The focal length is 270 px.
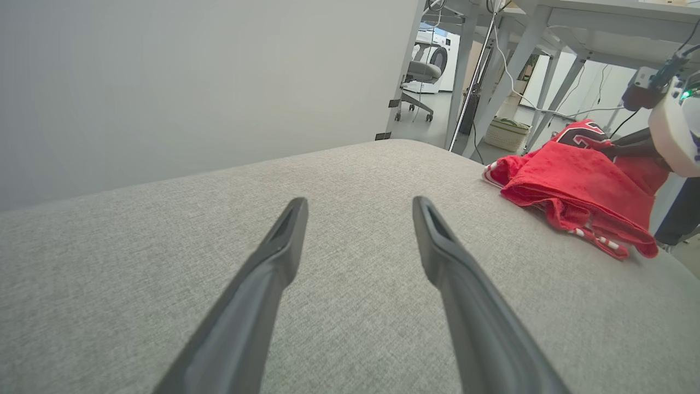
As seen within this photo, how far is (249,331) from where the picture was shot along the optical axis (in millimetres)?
61

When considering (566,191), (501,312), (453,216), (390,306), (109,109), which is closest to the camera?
(501,312)

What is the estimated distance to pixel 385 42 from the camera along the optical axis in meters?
0.612

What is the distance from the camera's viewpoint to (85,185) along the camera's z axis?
0.378 metres

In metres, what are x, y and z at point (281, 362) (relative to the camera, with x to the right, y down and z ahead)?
(-0.031, 0.079, 0.119)

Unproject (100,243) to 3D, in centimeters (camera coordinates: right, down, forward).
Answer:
(-15.5, 3.4, 15.9)

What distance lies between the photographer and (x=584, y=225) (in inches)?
11.46

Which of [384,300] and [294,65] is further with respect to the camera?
[294,65]

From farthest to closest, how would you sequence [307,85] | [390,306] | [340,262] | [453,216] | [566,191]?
[307,85] > [566,191] > [453,216] > [340,262] > [390,306]

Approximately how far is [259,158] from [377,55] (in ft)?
1.174

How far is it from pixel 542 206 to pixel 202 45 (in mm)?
517

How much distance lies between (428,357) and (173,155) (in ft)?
1.552

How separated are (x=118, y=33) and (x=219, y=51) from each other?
125 millimetres

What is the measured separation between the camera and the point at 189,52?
0.385 meters

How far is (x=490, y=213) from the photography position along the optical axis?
29.3cm

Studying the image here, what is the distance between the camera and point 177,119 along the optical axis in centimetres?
41.7

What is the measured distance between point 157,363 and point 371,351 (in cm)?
9.5

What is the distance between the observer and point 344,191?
0.275m

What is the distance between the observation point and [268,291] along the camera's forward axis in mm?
71

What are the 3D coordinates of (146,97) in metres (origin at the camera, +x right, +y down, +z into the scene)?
(-0.295, -0.133, 0.378)

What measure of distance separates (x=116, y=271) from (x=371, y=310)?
0.473 ft

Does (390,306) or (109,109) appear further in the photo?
(109,109)

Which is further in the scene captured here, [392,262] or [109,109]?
[109,109]
